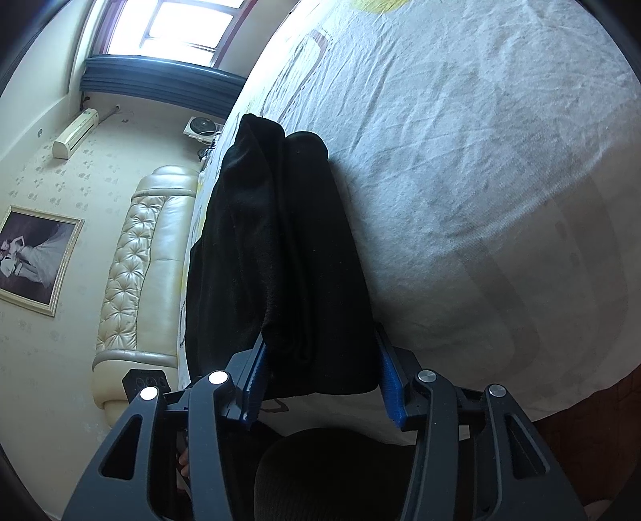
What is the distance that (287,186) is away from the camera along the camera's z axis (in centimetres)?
12.8

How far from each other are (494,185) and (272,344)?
0.106 m

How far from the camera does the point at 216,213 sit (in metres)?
0.181

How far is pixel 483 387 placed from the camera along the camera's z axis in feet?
0.267

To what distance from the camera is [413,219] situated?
92 mm

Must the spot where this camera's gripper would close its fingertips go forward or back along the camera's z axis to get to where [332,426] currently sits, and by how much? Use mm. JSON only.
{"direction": "forward", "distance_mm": 77}

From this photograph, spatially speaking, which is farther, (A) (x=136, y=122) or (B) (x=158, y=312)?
(A) (x=136, y=122)

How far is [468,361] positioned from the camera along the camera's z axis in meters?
0.083

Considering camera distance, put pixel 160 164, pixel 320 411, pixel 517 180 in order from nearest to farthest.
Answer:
pixel 517 180, pixel 320 411, pixel 160 164

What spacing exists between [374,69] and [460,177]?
118 mm

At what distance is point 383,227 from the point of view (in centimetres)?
10.6

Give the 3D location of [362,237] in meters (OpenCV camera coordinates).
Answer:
(0.019, -0.014, 0.117)

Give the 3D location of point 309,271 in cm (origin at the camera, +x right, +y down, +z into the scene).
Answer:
(-0.7, 0.2, 11.3)

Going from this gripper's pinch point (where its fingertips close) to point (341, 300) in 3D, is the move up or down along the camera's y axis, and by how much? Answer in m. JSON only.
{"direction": "up", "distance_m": 0.022}

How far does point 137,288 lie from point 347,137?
4.799 feet

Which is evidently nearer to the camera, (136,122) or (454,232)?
(454,232)

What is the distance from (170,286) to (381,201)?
1418mm

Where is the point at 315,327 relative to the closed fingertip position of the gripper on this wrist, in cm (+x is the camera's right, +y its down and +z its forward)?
(-0.5, -0.9, -2.3)

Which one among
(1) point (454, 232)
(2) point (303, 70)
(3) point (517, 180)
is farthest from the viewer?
(2) point (303, 70)

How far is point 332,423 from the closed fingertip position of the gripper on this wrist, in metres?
0.137

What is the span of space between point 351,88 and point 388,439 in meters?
0.292

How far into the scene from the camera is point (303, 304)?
109mm

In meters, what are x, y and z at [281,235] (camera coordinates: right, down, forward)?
(-0.021, -0.015, 0.119)

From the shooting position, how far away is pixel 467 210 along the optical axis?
0.073 m

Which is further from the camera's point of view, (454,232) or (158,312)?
(158,312)

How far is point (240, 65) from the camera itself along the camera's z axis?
2004 mm

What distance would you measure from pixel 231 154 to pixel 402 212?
129 millimetres
